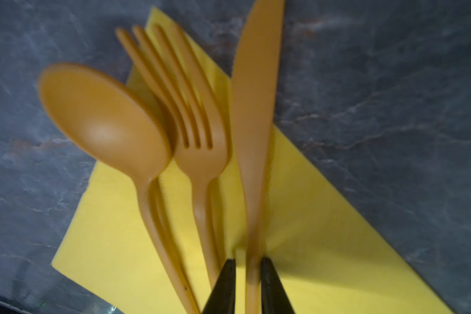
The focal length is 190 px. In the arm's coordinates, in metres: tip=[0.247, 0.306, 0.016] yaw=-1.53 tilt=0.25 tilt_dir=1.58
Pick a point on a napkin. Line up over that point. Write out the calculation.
Napkin: at (354, 288)
Spot straight below the gripper: (247, 265)
Error right in the picture ≈ 0.051 m
Error up in the picture ≈ -0.001 m
Picture right, in the arm's axes = (cos(yaw), sin(yaw)) = (cos(-1.53), sin(-1.53)) = (0.041, -0.999)
Picture up, in the arm's axes = (-sin(yaw), cos(yaw)) = (0.999, 0.041)
Move = error right · picture right + error up · picture up = 0.051 · (0.041, -0.999) + (-0.001) · (0.999, 0.041) = (0.001, -0.051) m
Target = tip + move = (0.247, 0.306) + (0.001, -0.051) = (0.248, 0.255) m
Length of the move = √(0.001² + (-0.051)²) = 0.051 m
Lined up before moving (within 0.02 m)? 0.051 ≥ 0.02, so no
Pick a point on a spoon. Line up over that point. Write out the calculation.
Spoon: at (92, 107)
Spot straight below the gripper: (247, 265)
Error right in the picture ≈ -0.048 m
Error up in the picture ≈ 0.075 m
Picture right, in the arm's axes = (cos(yaw), sin(yaw)) = (cos(-1.53), sin(-1.53)) = (0.041, -0.999)
Picture up, in the arm's axes = (-sin(yaw), cos(yaw)) = (0.999, 0.041)
Move = error right · picture right + error up · picture up = -0.048 · (0.041, -0.999) + 0.075 · (0.999, 0.041) = (0.073, 0.051) m
Target = tip + move = (0.247, 0.306) + (0.073, 0.051) = (0.320, 0.357) m
Length of the move = √(0.073² + 0.051²) = 0.089 m
Lined up before moving (within 0.02 m)? 0.089 ≥ 0.02, so no
